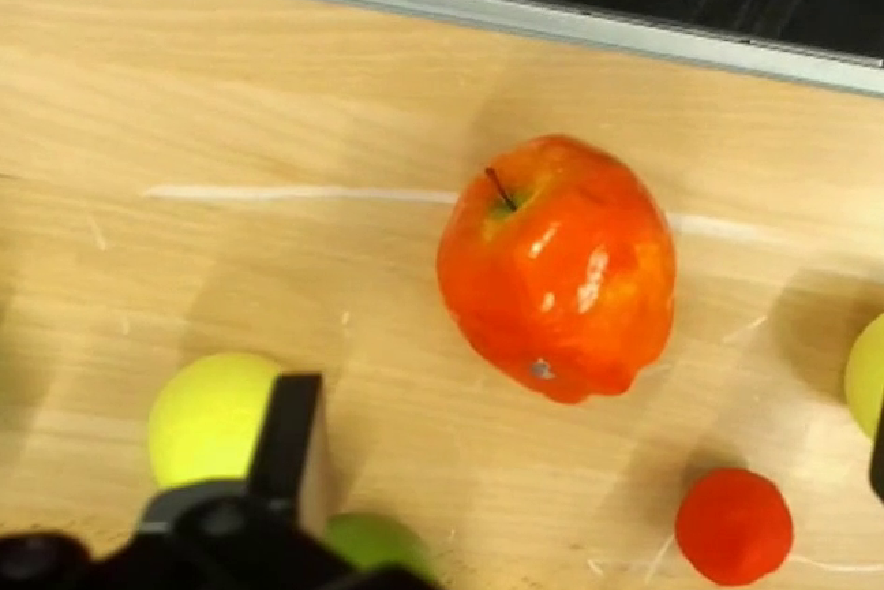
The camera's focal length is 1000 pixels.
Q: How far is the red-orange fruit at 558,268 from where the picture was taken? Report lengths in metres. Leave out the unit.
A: 0.297
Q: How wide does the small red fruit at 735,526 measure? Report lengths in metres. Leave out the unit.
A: 0.044
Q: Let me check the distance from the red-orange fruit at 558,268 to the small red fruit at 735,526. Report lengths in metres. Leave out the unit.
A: 0.140
